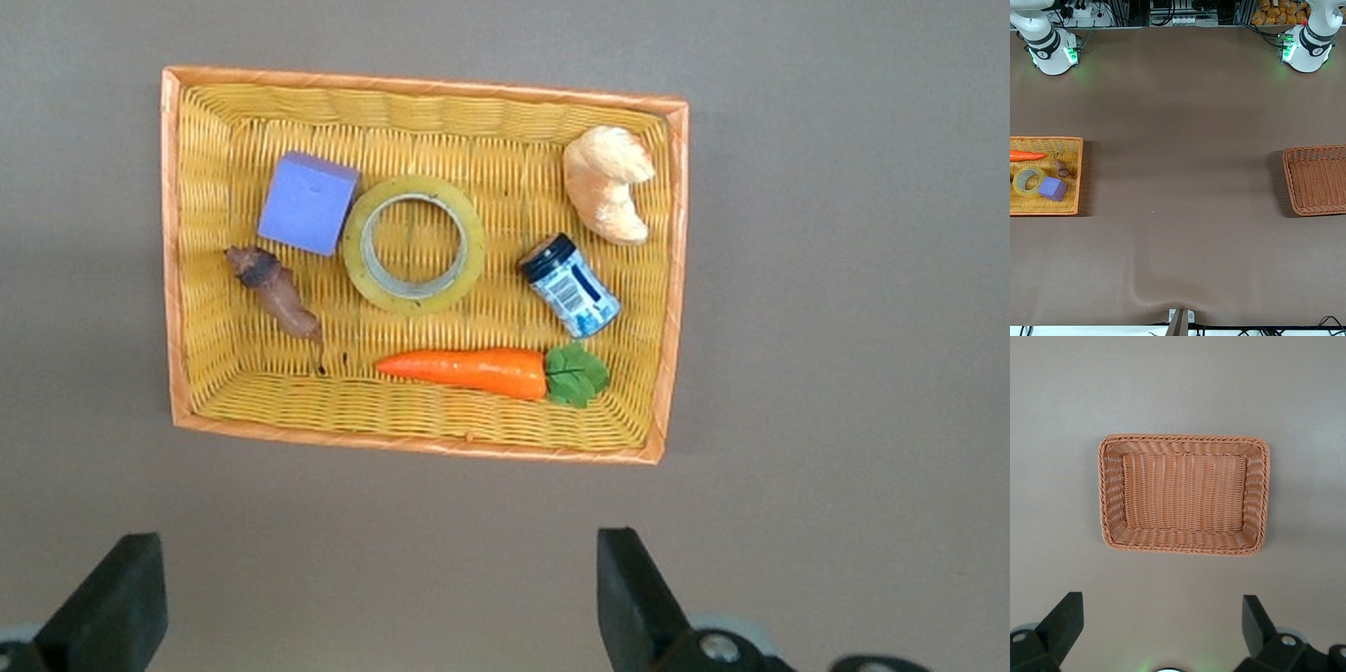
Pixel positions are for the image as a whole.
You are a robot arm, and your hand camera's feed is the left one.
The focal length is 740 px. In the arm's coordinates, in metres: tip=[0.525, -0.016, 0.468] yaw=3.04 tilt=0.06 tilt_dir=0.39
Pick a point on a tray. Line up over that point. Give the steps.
Tray: pixel (427, 85)
Going straight down, the gripper lands at: (443, 263)
Gap right in the image ≈ -0.008 m
Gap up in the image ≈ 0.140 m
Image right, in the arm's axes = (cos(yaw), sin(yaw)) = (cos(3.04), sin(3.04)) = (-0.995, 0.101)
Image up, in the arm's axes = (-sin(yaw), cos(yaw)) = (-0.101, -0.995)
Move = gap right * image right + gap up * image up = -0.008 * (-0.995, 0.101) + 0.140 * (-0.101, -0.995) = (-0.006, -0.140) m
New position = tip + move = (0.525, -0.016) + (-0.006, -0.140) = (0.519, -0.156) m
Distance to move = sqrt((-0.006)^2 + (-0.140)^2) = 0.140 m
Lined up before moving (within 0.02 m)? 0.140 >= 0.02, so no
